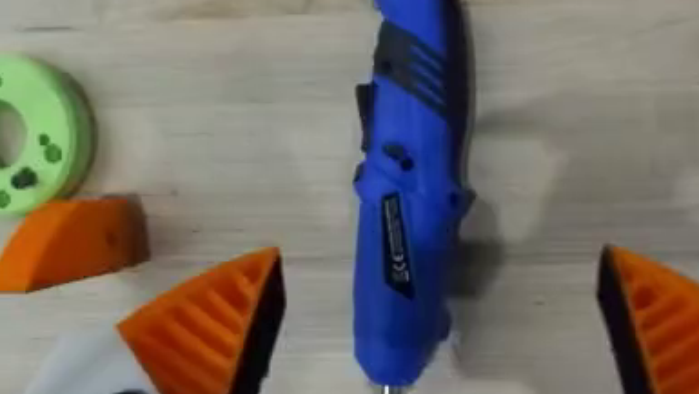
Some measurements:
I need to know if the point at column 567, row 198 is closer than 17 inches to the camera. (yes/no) Yes.
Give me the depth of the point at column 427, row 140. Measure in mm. 317 millimetres.
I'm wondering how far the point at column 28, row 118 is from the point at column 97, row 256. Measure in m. 0.087 metres.
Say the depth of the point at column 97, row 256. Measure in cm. 34.9 centimetres.
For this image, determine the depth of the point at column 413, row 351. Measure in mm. 318 millimetres.
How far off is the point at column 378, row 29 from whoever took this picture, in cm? 35.9 centimetres.
